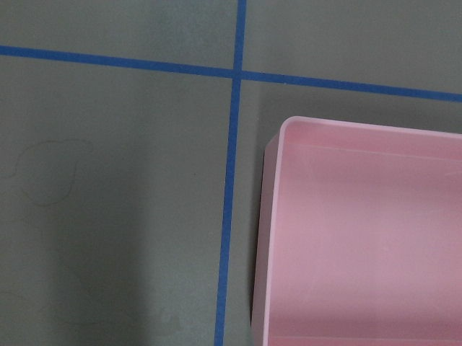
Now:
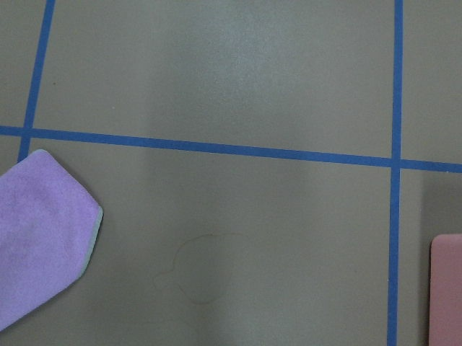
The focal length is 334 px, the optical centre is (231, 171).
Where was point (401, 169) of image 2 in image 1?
[242, 80]
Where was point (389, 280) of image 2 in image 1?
[225, 181]
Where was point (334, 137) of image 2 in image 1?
[178, 47]
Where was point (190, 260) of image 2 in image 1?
[32, 165]
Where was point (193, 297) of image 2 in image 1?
[36, 199]
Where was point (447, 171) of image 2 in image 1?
[284, 83]
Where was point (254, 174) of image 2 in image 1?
[97, 82]
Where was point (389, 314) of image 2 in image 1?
[224, 212]
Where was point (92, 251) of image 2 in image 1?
out of view
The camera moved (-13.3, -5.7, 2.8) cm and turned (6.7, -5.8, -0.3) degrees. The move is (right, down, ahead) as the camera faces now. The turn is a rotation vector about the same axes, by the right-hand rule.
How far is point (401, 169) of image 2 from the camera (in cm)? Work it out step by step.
Match in image 1: (242, 80)
Lens distortion: small
Without the rotation = (242, 80) rotated by (-6.7, 5.8, 0.3) degrees = (276, 120)
Disparity in x = 276 − 401 = -125 px
Pixels from centre = 276 − 231 = 45 px
Depth = (focal length × move right − pixels from centre × move ahead) / disparity = (334 × (-13.3) − 45 × 2.8) / (-125) = (-4442.2 − 126) / (-125) = -4568.2 / (-125) = 36.5 cm
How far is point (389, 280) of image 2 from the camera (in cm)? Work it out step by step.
Match in image 1: (225, 181)
Lens distortion: small
Without the rotation = (225, 181) rotated by (-6.7, 5.8, 0.3) degrees = (259, 221)
Disparity in x = 259 − 389 = -130 px
Pixels from centre = 259 − 231 = 28 px
Depth = (focal length × move right − pixels from centre × move ahead) / disparity = (334 × (-13.3) − 28 × 2.8) / (-130) = (-4442.2 − 78.4) / (-130) = -4520.6 / (-130) = 34.8 cm
